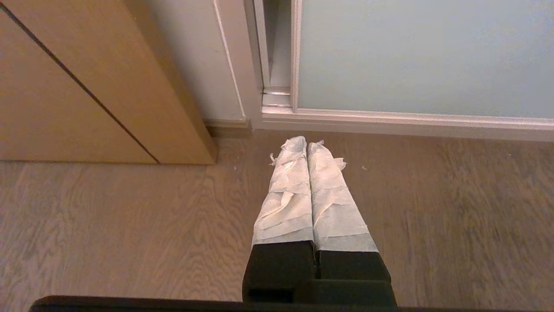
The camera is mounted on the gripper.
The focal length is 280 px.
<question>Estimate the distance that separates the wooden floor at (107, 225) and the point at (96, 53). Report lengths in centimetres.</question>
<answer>49.7 cm</answer>
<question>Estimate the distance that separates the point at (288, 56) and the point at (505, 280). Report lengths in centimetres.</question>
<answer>81.3 cm</answer>
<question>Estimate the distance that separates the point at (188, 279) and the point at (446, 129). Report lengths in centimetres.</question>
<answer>80.4 cm</answer>
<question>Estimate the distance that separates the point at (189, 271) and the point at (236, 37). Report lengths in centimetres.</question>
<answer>54.7 cm</answer>
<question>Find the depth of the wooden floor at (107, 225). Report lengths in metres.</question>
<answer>0.744 m</answer>
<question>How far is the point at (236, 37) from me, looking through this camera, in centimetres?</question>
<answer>54.1 cm</answer>
